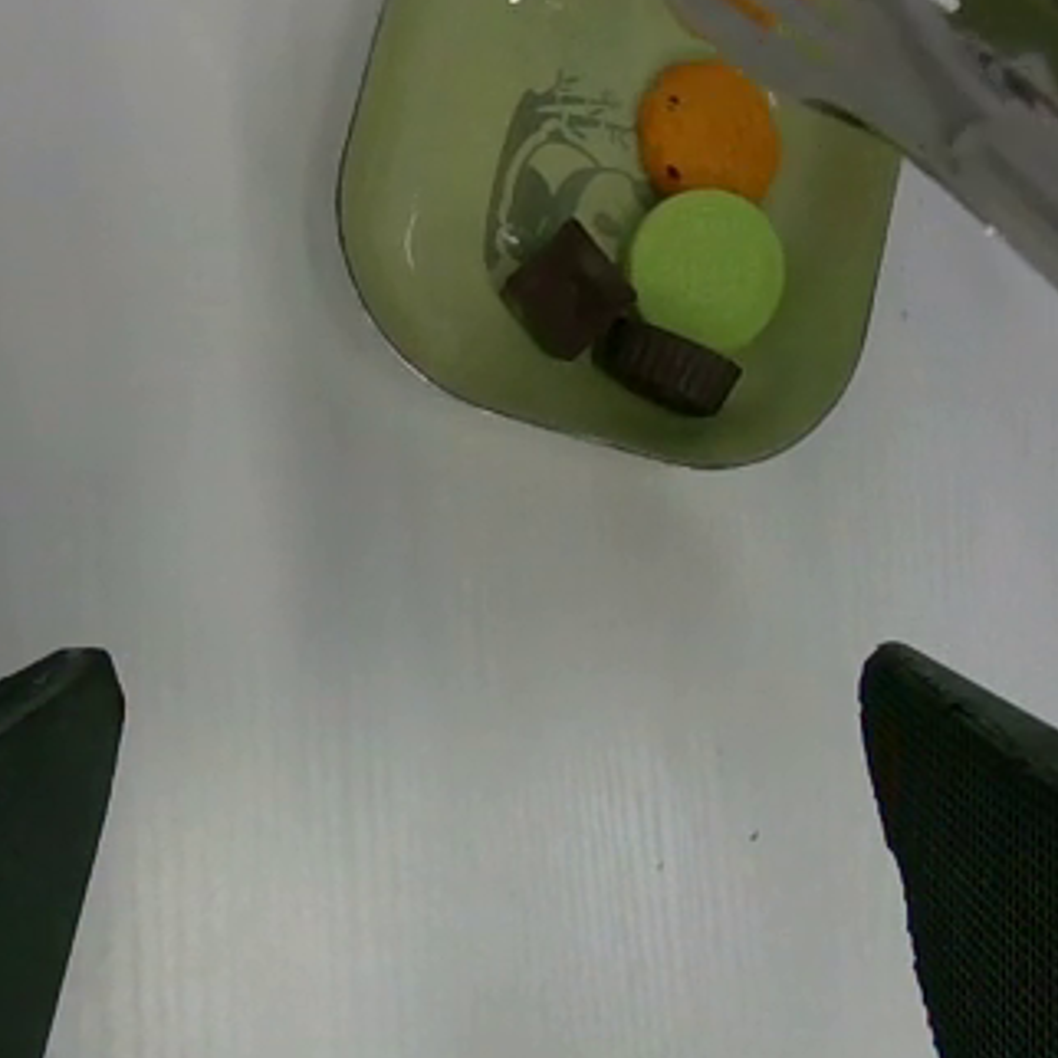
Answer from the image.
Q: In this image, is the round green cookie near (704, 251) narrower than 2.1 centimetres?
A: no
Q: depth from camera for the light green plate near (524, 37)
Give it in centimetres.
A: 33.2 centimetres
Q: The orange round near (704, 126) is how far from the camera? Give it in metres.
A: 0.341 metres
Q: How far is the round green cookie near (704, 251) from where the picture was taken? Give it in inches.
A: 13.2 inches
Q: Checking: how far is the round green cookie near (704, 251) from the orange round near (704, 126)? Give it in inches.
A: 1.4 inches
